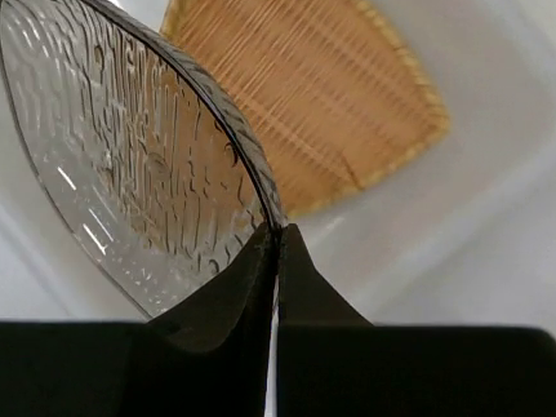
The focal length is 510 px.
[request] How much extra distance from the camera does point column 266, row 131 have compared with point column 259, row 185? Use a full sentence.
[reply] Compared with point column 259, row 185, point column 266, row 131 is farther from the lens by 24.5 cm.
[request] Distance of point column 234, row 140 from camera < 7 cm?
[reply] no
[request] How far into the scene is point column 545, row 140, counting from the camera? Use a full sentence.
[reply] The picture puts point column 545, row 140 at a depth of 40.5 cm.
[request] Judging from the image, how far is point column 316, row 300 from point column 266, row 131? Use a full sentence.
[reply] From point column 316, row 300 to point column 266, row 131 it is 30.7 cm.
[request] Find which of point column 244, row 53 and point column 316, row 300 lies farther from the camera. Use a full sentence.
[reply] From the camera's viewpoint, the farther of point column 244, row 53 and point column 316, row 300 is point column 244, row 53.
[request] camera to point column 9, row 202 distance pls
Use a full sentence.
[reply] Point column 9, row 202 is at a depth of 42.4 cm.
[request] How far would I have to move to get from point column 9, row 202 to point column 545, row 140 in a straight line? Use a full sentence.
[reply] The actual distance between point column 9, row 202 and point column 545, row 140 is close to 44.5 cm.
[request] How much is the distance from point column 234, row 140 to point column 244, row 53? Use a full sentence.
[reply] Point column 234, row 140 and point column 244, row 53 sit about 26.1 cm from each other.
